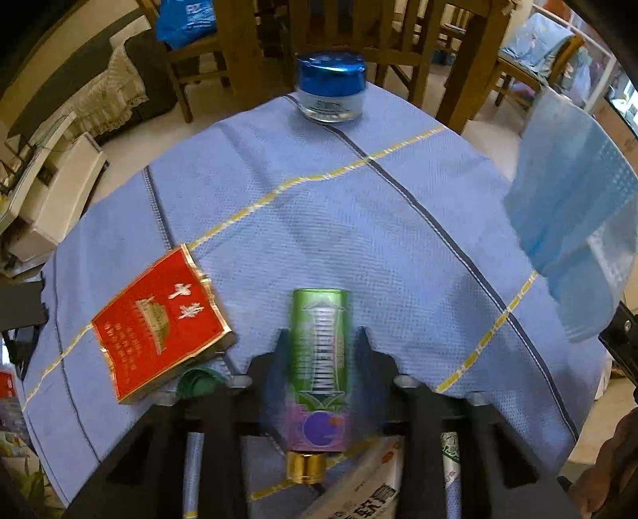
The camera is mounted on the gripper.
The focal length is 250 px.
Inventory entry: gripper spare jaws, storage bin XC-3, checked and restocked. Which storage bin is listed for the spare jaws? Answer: The spare jaws are listed in storage bin XC-3.
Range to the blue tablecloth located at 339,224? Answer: 0.153 m
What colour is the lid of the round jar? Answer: Dark blue
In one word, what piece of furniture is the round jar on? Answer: Table
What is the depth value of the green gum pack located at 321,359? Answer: 0.104 m
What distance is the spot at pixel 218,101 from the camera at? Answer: 0.946 m
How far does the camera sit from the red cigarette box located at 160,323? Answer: 0.116 m
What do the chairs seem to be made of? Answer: Wood
